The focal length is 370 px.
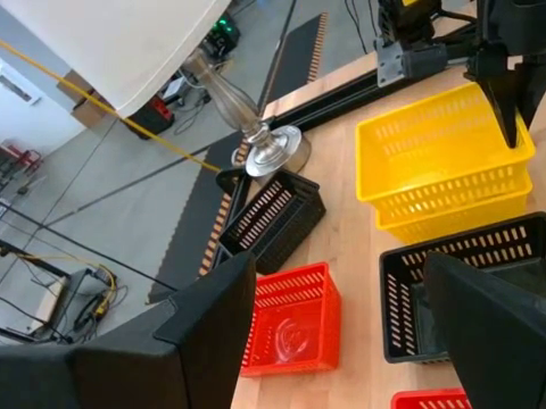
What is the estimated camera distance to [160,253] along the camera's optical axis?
2.56m

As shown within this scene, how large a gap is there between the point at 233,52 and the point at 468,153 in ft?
15.46

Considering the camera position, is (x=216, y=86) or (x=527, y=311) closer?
(x=527, y=311)

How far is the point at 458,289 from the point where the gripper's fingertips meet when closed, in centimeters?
3.5

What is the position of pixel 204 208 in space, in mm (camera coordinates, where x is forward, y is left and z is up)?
(2573, 464, -28)

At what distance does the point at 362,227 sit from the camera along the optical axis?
48.3cm

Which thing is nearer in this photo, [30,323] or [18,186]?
[30,323]

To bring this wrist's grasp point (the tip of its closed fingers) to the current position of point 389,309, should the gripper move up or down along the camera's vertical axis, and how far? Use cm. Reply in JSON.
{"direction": "down", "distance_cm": 7.8}

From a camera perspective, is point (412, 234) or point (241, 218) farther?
point (241, 218)

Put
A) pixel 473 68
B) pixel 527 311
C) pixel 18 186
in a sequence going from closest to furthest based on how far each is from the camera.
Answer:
1. pixel 527 311
2. pixel 473 68
3. pixel 18 186

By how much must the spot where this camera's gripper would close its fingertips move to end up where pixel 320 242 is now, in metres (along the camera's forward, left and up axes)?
(0.404, -0.047, -0.033)

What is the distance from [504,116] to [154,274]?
7.911 feet

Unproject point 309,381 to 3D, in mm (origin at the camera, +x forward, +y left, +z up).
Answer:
(392, -40, -191)

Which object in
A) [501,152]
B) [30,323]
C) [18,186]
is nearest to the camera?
[501,152]

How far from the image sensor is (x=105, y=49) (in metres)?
0.46

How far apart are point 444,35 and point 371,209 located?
365 millimetres

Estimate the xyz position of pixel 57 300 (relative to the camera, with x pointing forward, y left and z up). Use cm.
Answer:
(245.7, 136.8, -61.4)

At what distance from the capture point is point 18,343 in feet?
8.55

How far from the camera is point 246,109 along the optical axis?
2.044 feet

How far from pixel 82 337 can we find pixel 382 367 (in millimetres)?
2695

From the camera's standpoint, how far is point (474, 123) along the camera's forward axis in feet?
1.28

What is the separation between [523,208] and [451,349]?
1.034 feet

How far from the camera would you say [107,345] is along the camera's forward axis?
5.5 cm

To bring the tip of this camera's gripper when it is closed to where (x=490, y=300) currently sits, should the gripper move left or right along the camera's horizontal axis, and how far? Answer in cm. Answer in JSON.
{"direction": "right", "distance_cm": 2.4}

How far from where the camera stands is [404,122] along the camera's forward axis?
0.41 m

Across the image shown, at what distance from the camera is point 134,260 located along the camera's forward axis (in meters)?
2.74

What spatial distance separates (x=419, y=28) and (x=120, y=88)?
18.06 inches
